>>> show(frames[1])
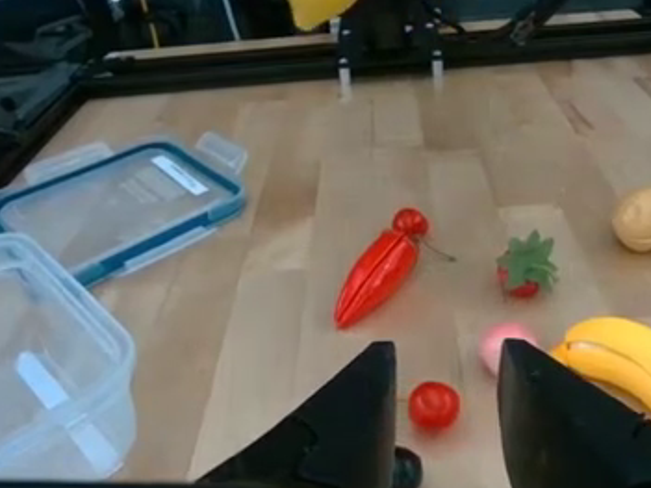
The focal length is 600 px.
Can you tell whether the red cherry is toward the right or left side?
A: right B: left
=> A
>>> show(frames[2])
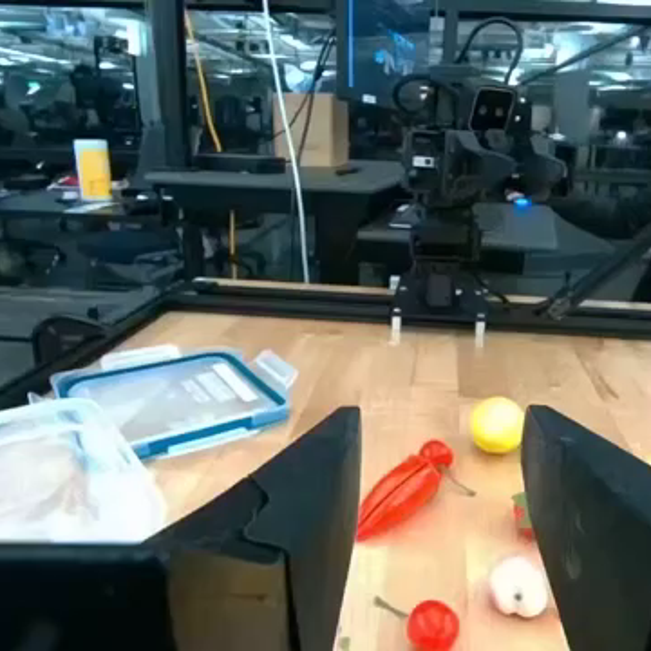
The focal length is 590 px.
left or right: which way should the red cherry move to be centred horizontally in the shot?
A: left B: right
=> A
